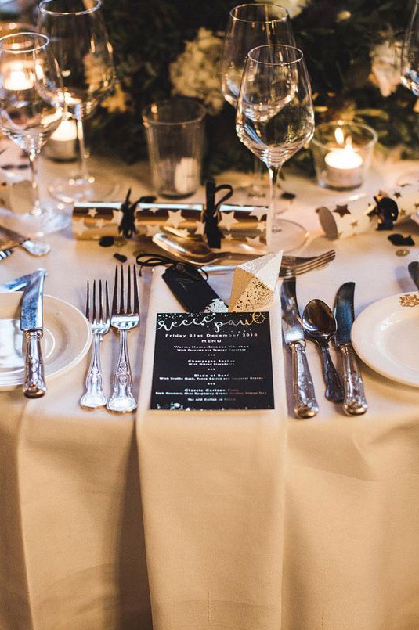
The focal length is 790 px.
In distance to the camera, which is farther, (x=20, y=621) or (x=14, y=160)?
(x=14, y=160)

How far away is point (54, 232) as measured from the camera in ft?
4.78

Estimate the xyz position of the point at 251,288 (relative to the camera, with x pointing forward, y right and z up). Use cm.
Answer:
(116, 6, 4)

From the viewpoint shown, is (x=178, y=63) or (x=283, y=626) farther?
(x=178, y=63)

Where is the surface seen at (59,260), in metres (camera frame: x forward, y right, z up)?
(1.37, -0.26, 0.09)

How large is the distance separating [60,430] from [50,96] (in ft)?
2.16

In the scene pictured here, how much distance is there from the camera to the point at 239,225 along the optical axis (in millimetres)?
1381

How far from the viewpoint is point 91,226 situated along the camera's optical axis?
1398 mm

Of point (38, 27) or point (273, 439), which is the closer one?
point (273, 439)

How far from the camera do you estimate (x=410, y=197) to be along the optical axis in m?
1.45

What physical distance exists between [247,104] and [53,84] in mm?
365

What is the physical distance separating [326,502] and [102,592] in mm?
378

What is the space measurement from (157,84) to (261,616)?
3.59 ft

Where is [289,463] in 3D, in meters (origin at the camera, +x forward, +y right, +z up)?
(1.00, 0.10, -0.19)

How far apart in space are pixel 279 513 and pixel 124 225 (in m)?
0.62

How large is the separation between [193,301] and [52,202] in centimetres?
53

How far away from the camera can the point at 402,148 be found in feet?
5.74

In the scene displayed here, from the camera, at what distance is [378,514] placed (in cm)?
104

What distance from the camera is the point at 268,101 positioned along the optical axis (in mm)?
1252

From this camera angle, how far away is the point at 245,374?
1048 mm

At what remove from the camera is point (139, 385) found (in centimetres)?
105

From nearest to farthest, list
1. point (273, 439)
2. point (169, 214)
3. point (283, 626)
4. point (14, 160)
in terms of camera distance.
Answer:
1. point (273, 439)
2. point (283, 626)
3. point (169, 214)
4. point (14, 160)

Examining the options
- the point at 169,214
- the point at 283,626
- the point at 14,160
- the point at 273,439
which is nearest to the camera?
the point at 273,439
